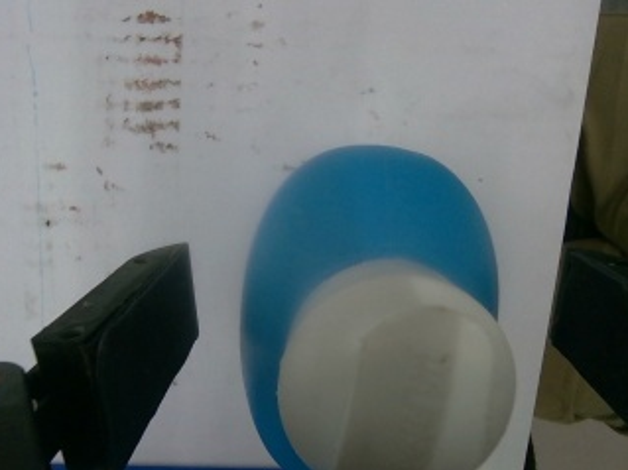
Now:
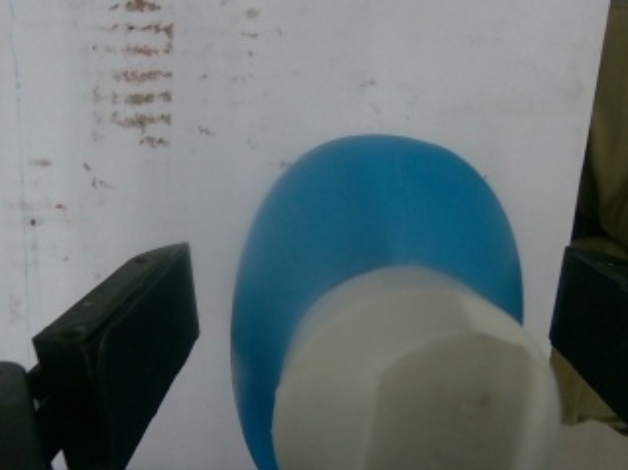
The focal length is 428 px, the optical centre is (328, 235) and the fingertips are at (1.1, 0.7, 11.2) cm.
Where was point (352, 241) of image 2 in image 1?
[347, 239]
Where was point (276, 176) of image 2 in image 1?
[281, 179]
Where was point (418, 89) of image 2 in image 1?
[415, 96]
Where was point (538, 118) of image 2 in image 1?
[530, 124]
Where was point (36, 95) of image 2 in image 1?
[52, 102]
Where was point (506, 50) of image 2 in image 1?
[500, 59]
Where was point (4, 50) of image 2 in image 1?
[23, 60]
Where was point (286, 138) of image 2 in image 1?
[289, 143]
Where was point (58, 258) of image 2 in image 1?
[71, 258]
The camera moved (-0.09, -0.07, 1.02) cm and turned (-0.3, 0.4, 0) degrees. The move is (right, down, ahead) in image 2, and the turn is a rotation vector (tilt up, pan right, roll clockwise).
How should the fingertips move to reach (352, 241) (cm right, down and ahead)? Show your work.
Same point in image 1: (347, 239)
Lens distortion: small
Without the rotation = (347, 239) rotated by (0.3, -0.4, 0) degrees = (344, 237)
Shift in x = 344 − 352 = -8 px, too small to triangulate
Depth by eye ≈ 8.0 cm
Right of the camera = (x − centre x) × depth ÷ focal length = (352 − 328) × 8.0 ÷ 428 = 0.4 cm
Down from the camera = (y − centre y) × depth ÷ focal length = (241 − 235) × 8.0 ÷ 428 = 0.1 cm
Offset = (right, down, depth) − fingertips = (0.4, 0.1, 8.0) − (1.1, 0.7, 11.2) = (-0.7, -0.6, -3.2) cm
Between the fingers? maybe
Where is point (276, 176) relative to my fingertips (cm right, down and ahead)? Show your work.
Same point in image 1: (281, 179)
Lens distortion: small
Without the rotation = (281, 179) rotated by (0.3, -0.4, 0) degrees = (278, 177)
Shift in x = 278 − 276 = 2 px, too small to triangulate
Depth by eye ≈ 22.6 cm
Right of the camera = (x − centre x) × depth ÷ focal length = (276 − 328) × 22.6 ÷ 428 = -2.7 cm
Down from the camera = (y − centre y) × depth ÷ focal length = (176 − 235) × 22.6 ÷ 428 = -3.1 cm
Offset = (right, down, depth) − fingertips = (-2.7, -3.1, 22.6) − (1.1, 0.7, 11.2) = (-3.8, -3.8, 11.4) cm
Between the fingers? no
